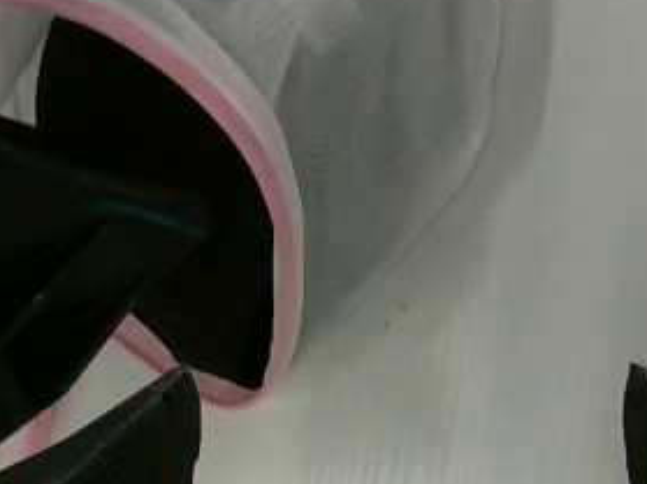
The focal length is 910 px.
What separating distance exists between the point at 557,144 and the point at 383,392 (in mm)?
97

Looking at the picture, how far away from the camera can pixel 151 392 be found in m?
0.137

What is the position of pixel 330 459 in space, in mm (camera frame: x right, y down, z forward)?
(3, 70, 293)

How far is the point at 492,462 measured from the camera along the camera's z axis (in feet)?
0.897

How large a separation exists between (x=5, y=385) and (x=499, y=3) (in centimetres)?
19.7

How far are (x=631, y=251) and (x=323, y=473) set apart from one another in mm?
121

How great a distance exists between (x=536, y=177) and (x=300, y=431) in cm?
11.3

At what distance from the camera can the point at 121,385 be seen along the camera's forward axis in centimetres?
32.6

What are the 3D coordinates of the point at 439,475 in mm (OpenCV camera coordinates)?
(36, 73, 279)

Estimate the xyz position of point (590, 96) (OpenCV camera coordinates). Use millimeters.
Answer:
(85, -47, 283)

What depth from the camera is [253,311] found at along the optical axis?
0.908ft

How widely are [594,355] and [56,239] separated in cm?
15.7

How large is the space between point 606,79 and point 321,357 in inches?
5.07

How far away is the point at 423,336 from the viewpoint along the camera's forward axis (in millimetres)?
289

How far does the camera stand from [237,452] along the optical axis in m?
0.305

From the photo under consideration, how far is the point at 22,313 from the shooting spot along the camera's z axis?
7.92 inches

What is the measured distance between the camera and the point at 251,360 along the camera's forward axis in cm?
27.9

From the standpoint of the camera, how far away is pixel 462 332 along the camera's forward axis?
284 mm
